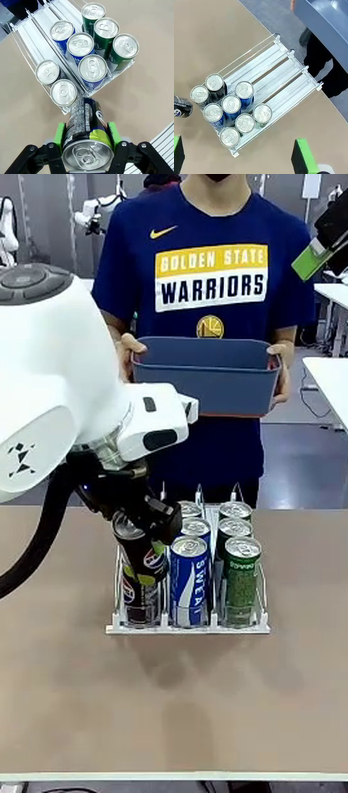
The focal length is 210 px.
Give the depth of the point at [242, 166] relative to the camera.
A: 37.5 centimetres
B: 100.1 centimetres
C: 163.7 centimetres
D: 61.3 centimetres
D
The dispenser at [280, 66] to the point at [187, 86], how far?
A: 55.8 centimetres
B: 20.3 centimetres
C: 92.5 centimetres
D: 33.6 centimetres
D
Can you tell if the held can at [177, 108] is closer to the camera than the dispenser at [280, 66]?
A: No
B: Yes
B
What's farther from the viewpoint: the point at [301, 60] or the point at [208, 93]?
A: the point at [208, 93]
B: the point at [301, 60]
B
